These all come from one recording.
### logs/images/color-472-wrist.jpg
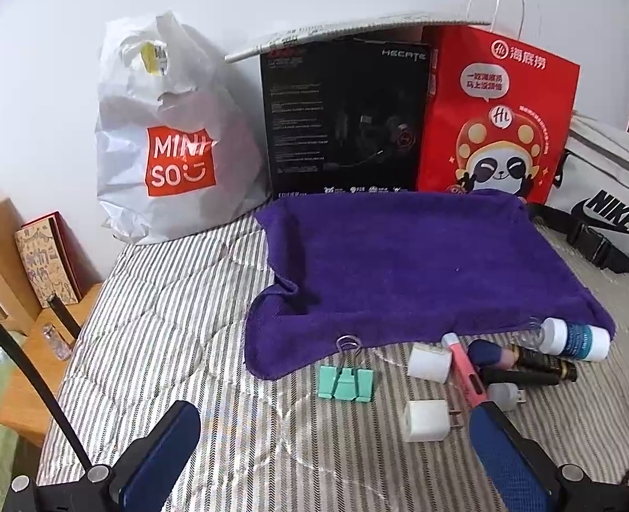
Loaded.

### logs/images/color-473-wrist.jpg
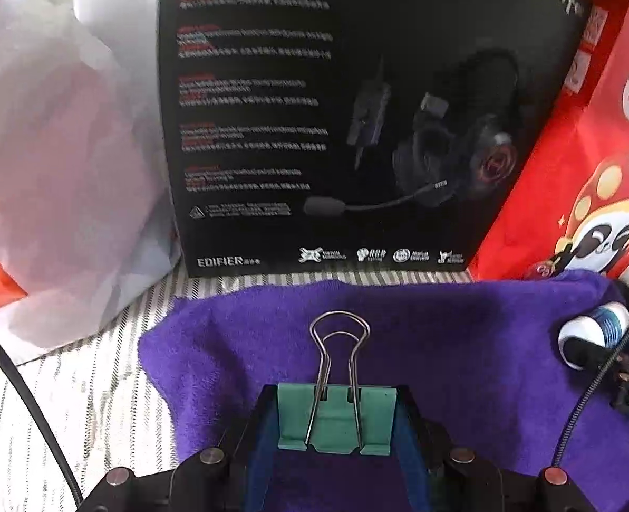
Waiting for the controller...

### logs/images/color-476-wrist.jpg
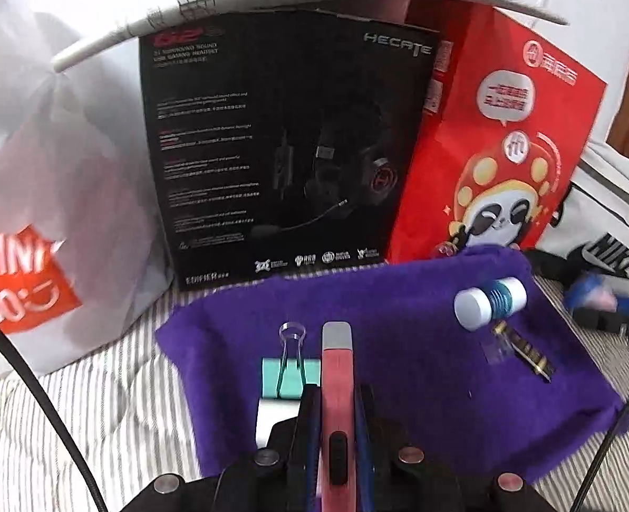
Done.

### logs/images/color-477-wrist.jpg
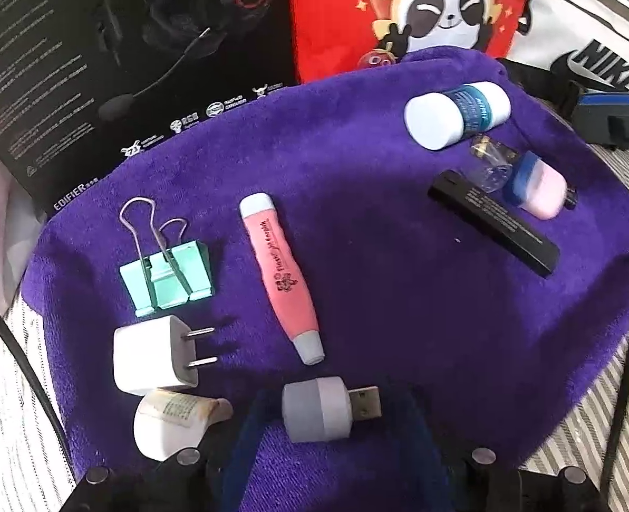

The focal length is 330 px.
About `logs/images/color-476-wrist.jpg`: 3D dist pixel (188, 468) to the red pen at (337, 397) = 5.7 inches
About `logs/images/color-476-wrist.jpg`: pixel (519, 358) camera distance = 9.7 inches
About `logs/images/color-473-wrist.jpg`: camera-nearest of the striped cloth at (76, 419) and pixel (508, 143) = the striped cloth at (76, 419)
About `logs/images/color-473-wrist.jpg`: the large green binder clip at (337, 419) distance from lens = 3.8 inches
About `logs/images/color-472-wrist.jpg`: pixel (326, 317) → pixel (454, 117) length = 12.4 inches
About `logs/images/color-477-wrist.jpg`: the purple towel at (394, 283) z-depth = 5.7 inches
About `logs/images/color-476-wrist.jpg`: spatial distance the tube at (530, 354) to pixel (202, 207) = 12.3 inches
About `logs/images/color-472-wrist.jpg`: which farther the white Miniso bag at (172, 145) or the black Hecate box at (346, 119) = the black Hecate box
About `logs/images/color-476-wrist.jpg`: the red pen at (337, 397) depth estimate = 4.2 inches
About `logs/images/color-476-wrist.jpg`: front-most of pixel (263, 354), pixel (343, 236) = pixel (263, 354)
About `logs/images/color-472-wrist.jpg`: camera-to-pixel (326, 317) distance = 9.9 inches
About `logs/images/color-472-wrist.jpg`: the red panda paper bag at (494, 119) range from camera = 14.4 inches
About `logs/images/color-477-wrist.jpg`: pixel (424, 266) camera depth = 5.8 inches
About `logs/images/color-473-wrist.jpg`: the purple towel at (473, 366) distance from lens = 6.8 inches
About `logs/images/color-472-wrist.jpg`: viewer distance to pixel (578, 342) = 8.6 inches
